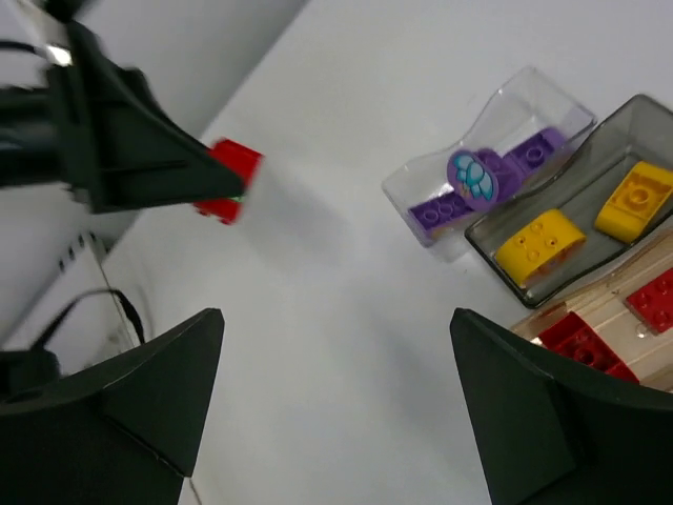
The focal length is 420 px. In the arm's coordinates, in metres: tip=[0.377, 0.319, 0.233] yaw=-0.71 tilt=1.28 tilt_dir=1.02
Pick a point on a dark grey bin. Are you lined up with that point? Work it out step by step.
Dark grey bin: at (641, 110)
Where the gripper would land if it went straight down: (479, 376)
Error right in the picture ~ 0.152 m
Error up in the picture ~ 0.174 m
Picture right, in the arm's axes = (cos(yaw), sin(yaw)) = (cos(-0.71), sin(-0.71)) = (0.758, -0.652)
Picture up, in the arm's axes = (-sin(yaw), cos(yaw)) = (0.652, 0.758)
Move = error right * picture right + error up * picture up = 0.152 * (0.758, -0.652) + 0.174 * (0.652, 0.758) = (0.229, 0.033) m
Goal = tip + move = (0.377, 0.319) + (0.229, 0.033) = (0.606, 0.352) m
Distance to move = sqrt(0.229**2 + 0.033**2) = 0.231 m
Lined up (within 0.02 m)? 0.231 >= 0.02, so no
